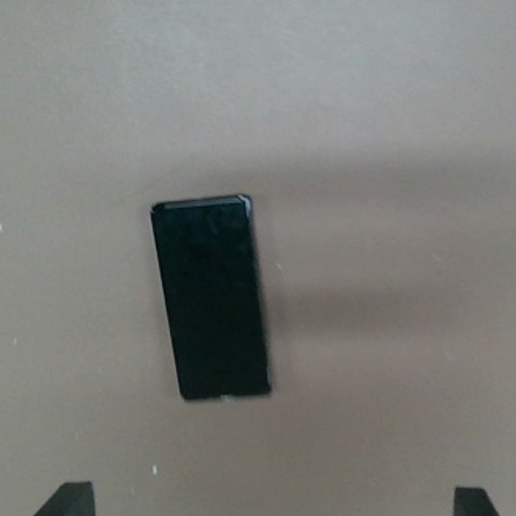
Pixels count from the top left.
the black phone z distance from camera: 44.5 cm
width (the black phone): 7.1 cm
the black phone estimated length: 15.6 cm
